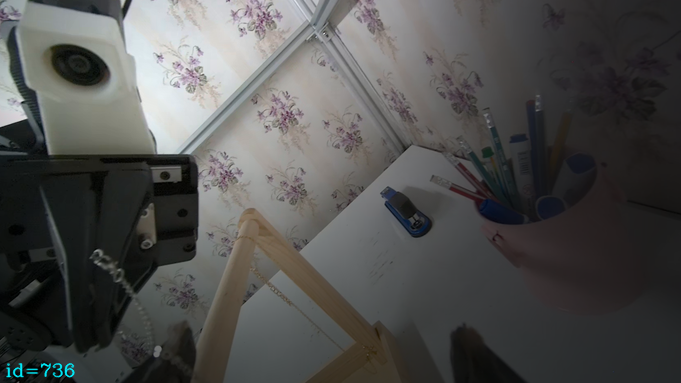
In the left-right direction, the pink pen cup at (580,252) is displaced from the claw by 20.3 centimeters to the right.
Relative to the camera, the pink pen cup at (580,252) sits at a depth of 21.4 centimeters.
